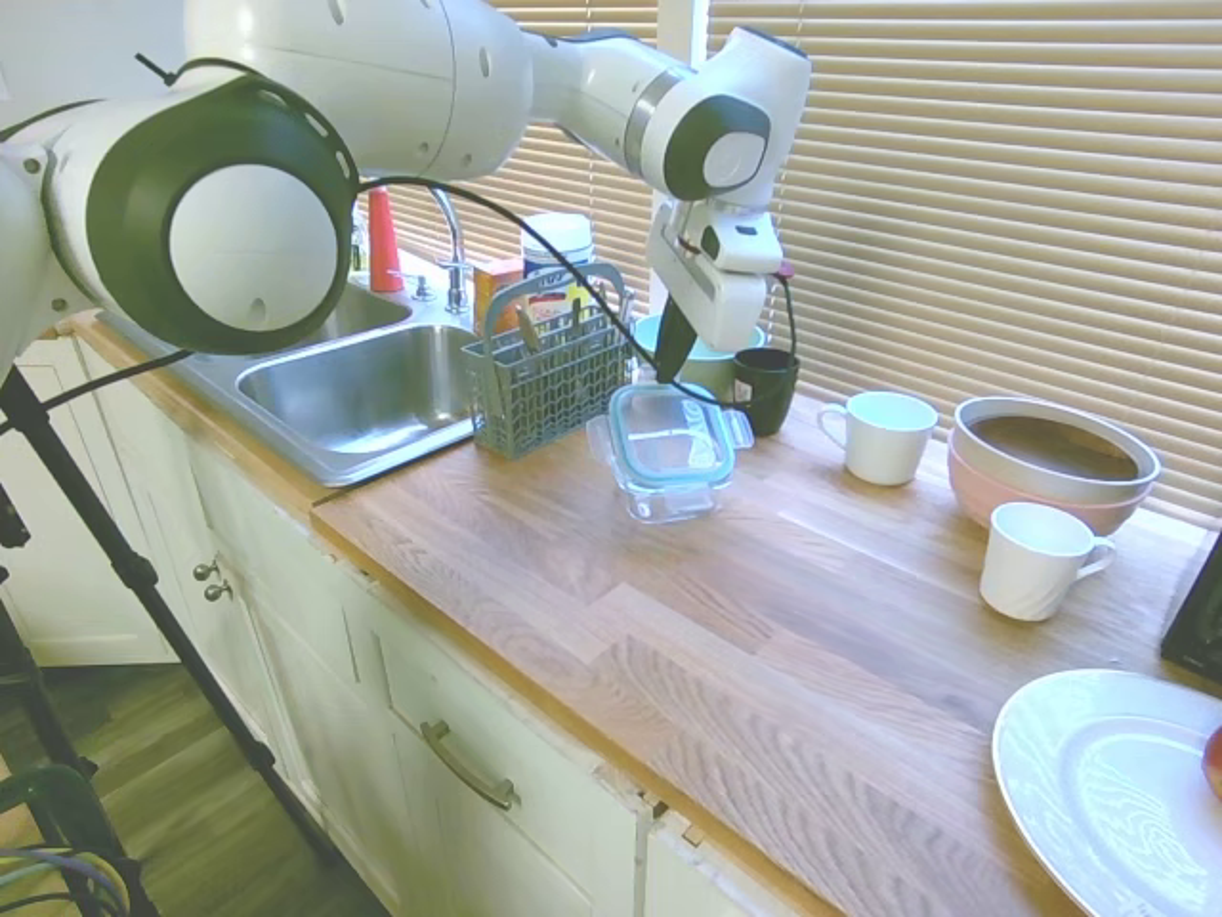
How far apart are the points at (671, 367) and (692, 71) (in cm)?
31.0
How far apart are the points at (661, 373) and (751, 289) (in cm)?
17.3
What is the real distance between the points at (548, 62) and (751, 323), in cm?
27.8
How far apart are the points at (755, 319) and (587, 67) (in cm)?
25.6
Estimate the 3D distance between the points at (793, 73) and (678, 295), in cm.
22.7
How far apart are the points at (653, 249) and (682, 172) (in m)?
0.240
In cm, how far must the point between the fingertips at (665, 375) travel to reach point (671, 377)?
1.0
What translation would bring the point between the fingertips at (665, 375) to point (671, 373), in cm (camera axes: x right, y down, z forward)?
0.5, -0.1, -1.2
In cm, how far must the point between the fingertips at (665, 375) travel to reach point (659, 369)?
1.4
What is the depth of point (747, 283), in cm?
66.7
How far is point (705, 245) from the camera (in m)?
0.668
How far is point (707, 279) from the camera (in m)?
0.702
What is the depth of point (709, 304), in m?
0.694
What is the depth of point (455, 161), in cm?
42.0
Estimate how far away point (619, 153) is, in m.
0.608
